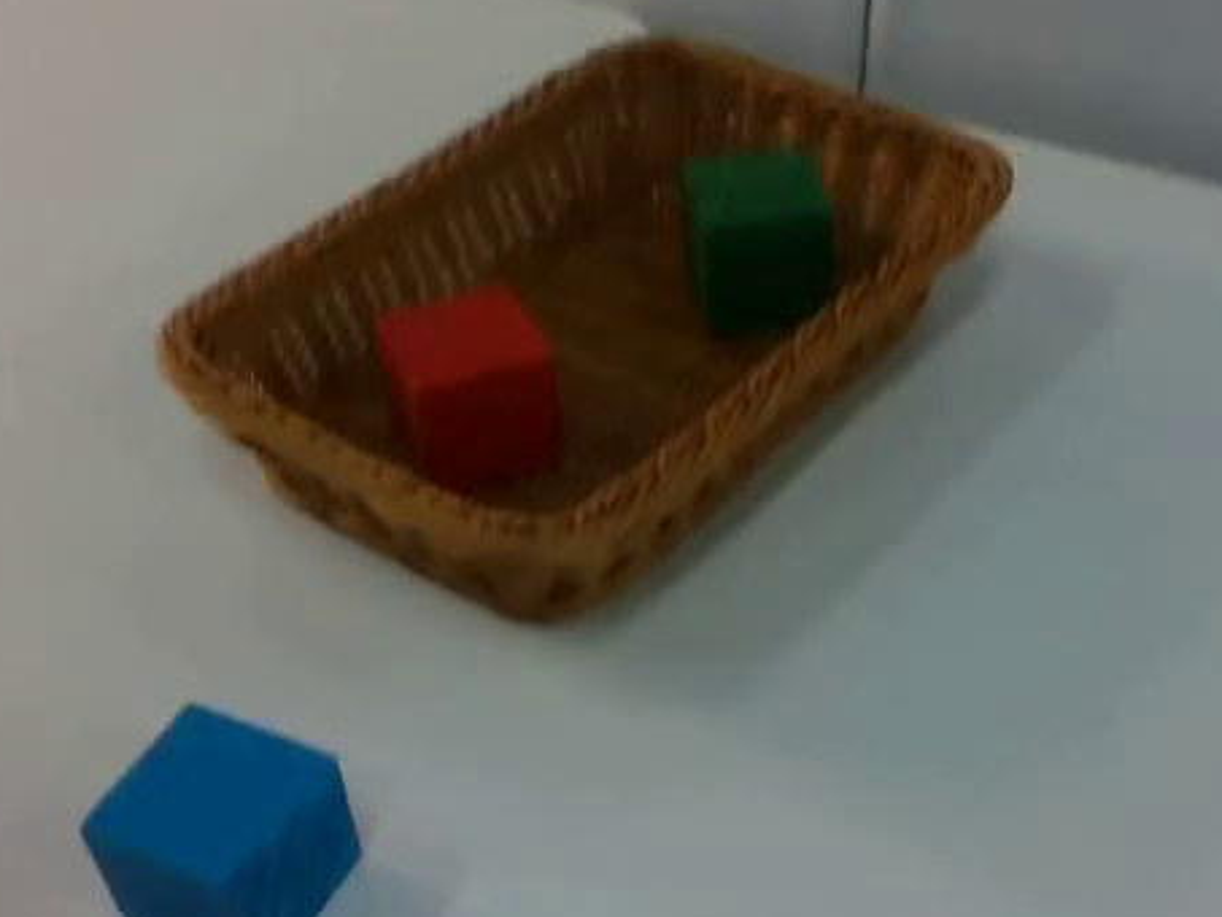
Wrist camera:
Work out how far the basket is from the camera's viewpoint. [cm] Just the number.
67.7
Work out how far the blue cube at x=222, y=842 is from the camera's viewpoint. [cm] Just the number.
43.0
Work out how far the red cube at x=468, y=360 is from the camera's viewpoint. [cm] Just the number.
54.5
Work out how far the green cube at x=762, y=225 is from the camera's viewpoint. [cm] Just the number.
60.2
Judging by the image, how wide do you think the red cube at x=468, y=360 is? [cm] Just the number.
5.4
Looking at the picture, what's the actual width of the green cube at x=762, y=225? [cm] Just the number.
5.5
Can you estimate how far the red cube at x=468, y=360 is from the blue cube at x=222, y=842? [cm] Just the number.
19.3
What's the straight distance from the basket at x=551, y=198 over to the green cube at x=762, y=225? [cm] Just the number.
11.5
